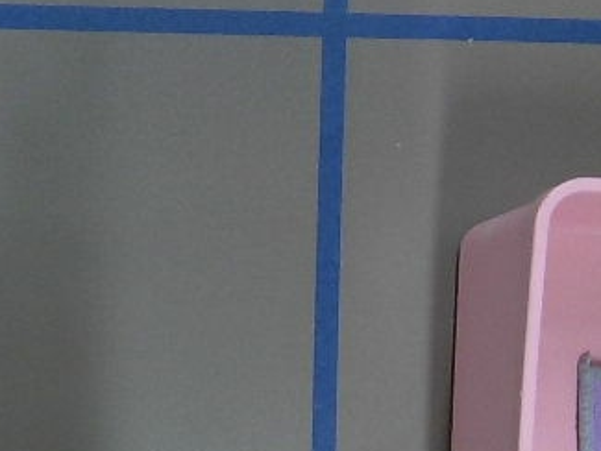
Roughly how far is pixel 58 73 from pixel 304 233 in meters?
0.12

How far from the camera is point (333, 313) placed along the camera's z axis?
0.35 meters

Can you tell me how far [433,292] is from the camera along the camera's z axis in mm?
360

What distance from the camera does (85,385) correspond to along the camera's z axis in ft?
1.12

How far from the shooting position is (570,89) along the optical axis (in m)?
0.37

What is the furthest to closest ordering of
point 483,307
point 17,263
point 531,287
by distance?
point 17,263
point 483,307
point 531,287

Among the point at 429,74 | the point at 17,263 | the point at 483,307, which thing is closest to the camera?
the point at 483,307

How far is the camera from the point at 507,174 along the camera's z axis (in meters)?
0.36

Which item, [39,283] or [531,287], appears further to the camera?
[39,283]

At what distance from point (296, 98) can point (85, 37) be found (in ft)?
0.29

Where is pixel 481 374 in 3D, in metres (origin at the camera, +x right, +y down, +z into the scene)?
(0.065, 0.054, 0.313)

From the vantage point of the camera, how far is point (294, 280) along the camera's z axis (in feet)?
1.16

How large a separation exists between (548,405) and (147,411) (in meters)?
0.17

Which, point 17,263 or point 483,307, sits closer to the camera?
point 483,307

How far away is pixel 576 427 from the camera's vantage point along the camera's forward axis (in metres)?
0.36

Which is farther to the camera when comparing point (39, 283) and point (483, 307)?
point (39, 283)

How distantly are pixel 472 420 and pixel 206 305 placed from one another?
11.3 cm

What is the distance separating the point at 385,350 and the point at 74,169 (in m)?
0.15

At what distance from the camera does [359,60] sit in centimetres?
35.9

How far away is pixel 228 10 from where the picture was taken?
35.4 centimetres

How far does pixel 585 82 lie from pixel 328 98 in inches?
4.19

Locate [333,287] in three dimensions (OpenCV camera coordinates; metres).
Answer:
(0.014, 0.026, 0.355)

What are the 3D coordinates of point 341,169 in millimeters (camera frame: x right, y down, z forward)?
(16, -23, 357)
